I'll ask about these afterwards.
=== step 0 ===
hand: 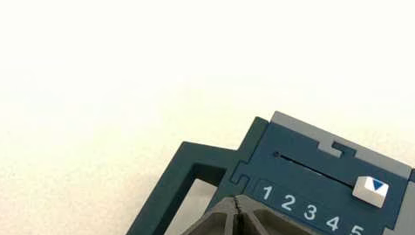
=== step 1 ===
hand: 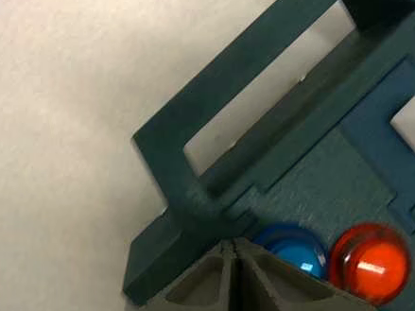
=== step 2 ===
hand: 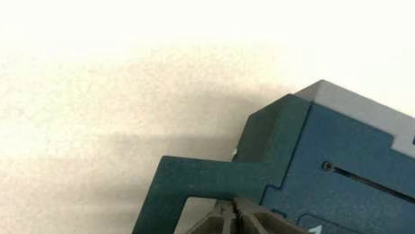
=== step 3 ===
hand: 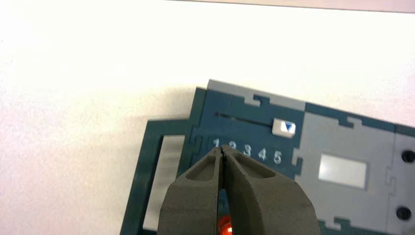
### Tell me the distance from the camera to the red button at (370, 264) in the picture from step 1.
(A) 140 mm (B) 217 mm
(A)

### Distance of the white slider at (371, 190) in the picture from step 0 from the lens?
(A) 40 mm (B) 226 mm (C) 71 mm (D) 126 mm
(B)

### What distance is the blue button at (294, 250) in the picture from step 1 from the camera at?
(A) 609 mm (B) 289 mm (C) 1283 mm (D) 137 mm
(D)

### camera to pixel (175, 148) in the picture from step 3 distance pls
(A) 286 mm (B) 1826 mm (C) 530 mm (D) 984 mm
(A)

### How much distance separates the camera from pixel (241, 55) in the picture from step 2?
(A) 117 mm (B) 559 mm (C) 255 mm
(C)

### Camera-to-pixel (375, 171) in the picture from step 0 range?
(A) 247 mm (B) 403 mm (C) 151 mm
(A)

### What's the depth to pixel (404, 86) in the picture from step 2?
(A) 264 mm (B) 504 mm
(A)

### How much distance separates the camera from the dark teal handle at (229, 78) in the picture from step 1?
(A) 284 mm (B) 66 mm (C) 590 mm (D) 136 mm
(D)

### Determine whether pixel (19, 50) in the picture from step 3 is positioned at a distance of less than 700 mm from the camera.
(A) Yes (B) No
(A)

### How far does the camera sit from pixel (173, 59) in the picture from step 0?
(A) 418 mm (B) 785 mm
(A)

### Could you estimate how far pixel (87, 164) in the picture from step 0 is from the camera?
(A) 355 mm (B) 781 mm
(A)

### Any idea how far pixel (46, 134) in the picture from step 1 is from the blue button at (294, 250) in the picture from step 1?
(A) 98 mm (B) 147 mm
(B)

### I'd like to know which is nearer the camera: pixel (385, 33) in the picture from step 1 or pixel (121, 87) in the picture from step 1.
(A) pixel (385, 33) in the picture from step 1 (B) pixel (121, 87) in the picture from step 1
(A)

